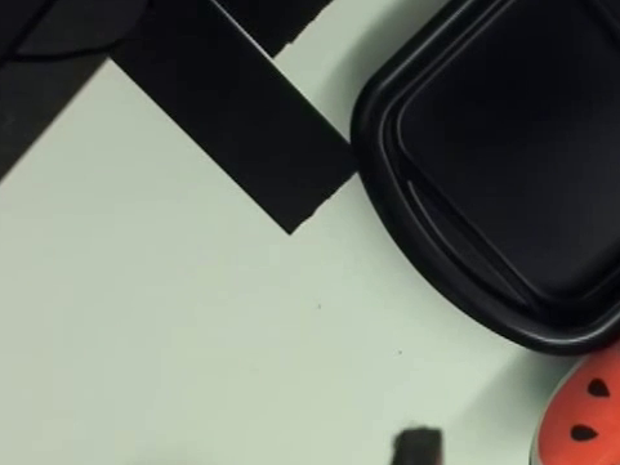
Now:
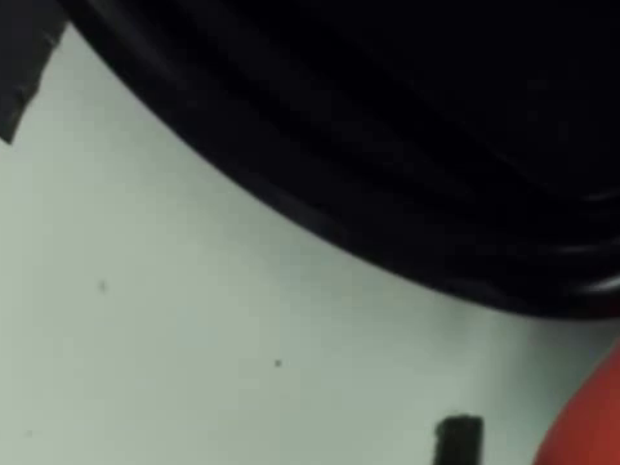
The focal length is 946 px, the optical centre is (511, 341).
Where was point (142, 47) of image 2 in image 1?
[409, 228]
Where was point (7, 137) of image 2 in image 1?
[290, 232]
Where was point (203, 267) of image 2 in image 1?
[373, 304]
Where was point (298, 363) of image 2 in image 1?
[409, 353]
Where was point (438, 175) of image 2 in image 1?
[508, 289]
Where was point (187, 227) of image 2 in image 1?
[370, 285]
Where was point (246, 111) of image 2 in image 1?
[444, 258]
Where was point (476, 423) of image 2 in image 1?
on the gripper
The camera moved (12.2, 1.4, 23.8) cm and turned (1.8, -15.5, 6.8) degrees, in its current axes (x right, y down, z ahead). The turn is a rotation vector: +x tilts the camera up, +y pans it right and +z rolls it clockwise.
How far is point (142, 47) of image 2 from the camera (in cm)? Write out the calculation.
Match in image 1: (409, 228)
Lens distortion: small
With the camera's turn undone = (409, 228) rotated by (-1.8, 15.5, -6.8) degrees = (655, 255)
Shift in x = 655 - 142 = 513 px
Pixels from centre = 655 - 511 = 144 px
Depth = (focal length × move right - pixels from centre × move ahead) / shift = (946 × 12.2 - 144 × 23.8) / 513 = (11541.2 - 3427.2) / 513 = 8114 / 513 = 15.8 cm
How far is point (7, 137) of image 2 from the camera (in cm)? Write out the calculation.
Match in image 1: (290, 232)
Lens distortion: small
With the camera's turn undone = (290, 232) rotated by (-1.8, 15.5, -6.8) degrees = (540, 276)
Shift in x = 540 - 7 = 533 px
Pixels from centre = 540 - 511 = 29 px
Depth = (focal length × move right - pixels from centre × move ahead) / shift = (946 × 12.2 - 29 × 23.8) / 533 = (11541.2 - 690.2) / 533 = 10851 / 533 = 20.4 cm
